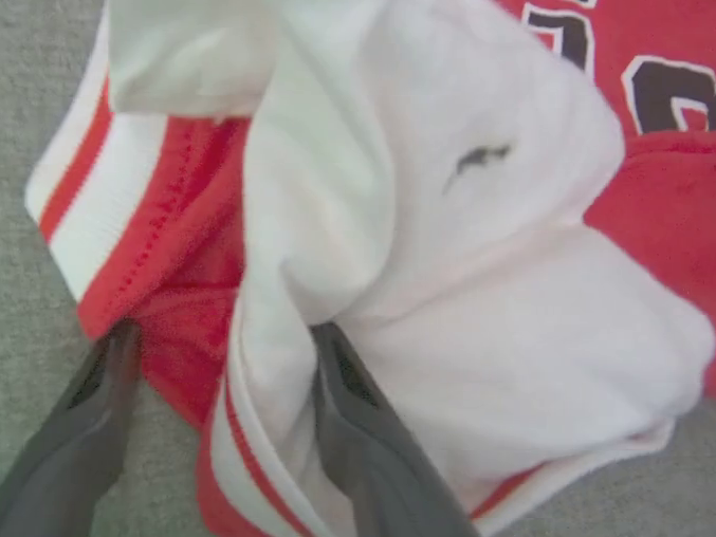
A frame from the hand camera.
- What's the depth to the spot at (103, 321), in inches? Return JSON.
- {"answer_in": 3.3}
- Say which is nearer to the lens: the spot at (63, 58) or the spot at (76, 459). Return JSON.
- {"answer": "spot at (76, 459)"}
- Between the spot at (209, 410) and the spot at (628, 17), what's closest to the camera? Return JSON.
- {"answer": "spot at (209, 410)"}
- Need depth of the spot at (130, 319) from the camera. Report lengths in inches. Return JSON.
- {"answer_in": 3.4}
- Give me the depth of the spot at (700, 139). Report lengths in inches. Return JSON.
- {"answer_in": 6.6}
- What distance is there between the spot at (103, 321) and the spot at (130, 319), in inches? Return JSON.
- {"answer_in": 0.2}
